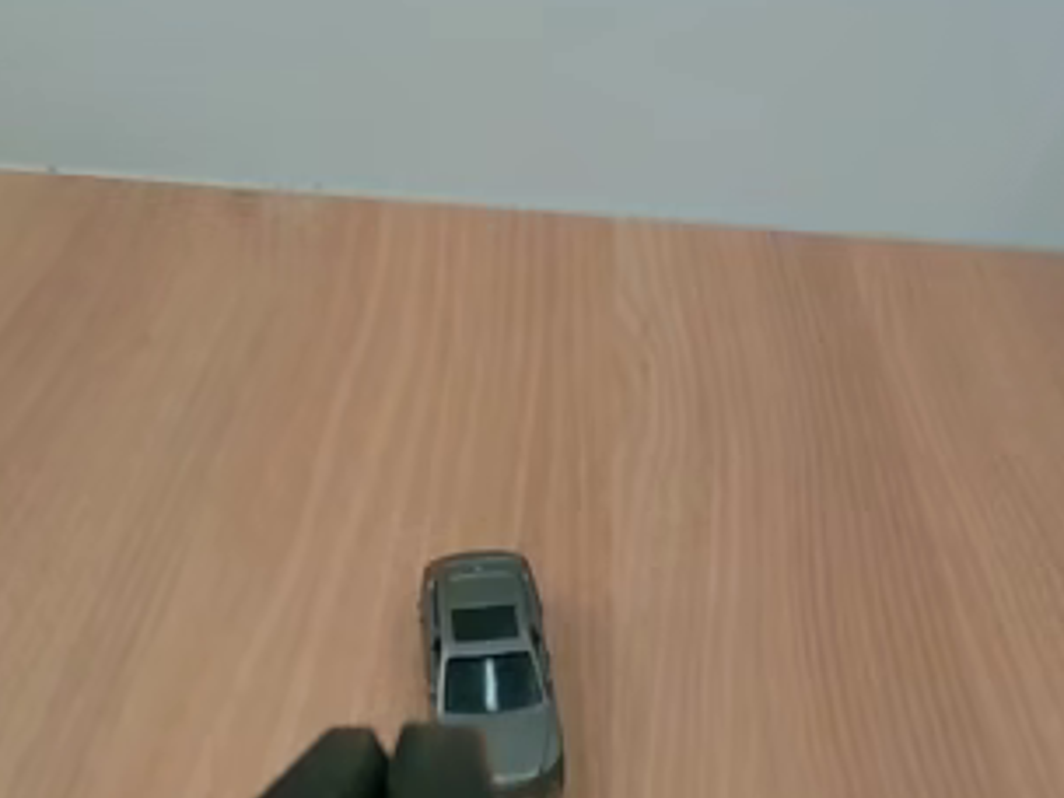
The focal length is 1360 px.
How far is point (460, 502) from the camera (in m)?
0.351
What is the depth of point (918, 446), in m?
0.384
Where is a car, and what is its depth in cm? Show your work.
Position in the image: (491, 687)
Edge pixels: (428, 693), (552, 675)
Size in the image = √((552 - 428)² + (693 - 675)²) = 125 px
Actual size ≈ 2.6 cm
Depth = focal length · actual size / size in the image = 1360 · 2.6 / 125 = 28.3 cm
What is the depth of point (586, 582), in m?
0.329
